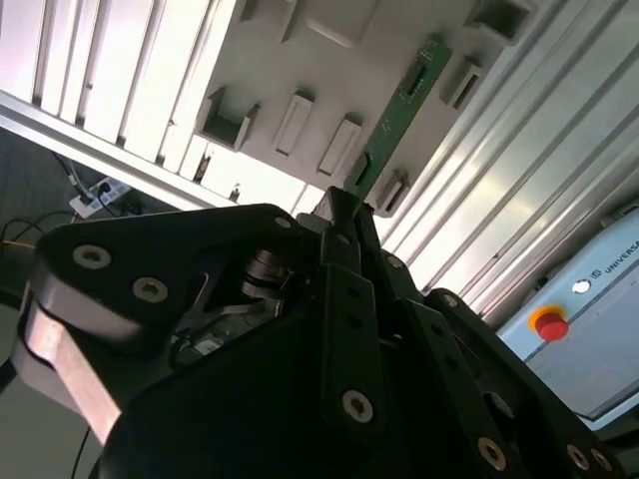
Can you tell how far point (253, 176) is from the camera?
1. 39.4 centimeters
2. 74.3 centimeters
1.
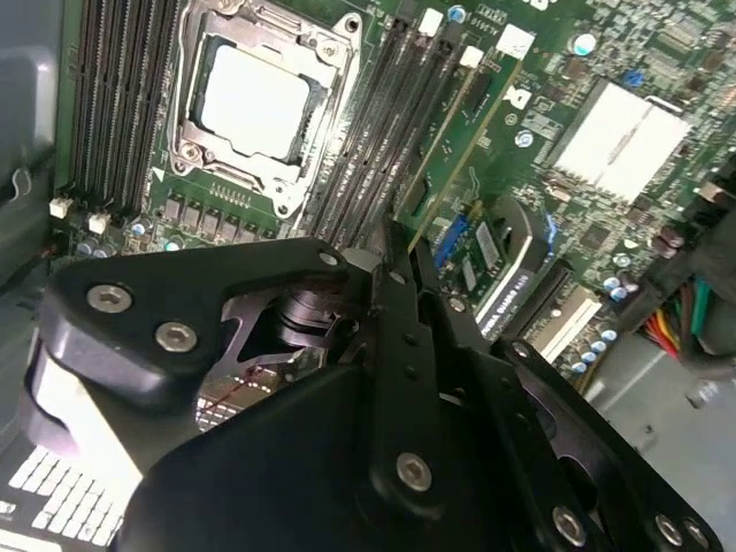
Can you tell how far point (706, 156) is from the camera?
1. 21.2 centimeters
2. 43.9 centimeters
1.
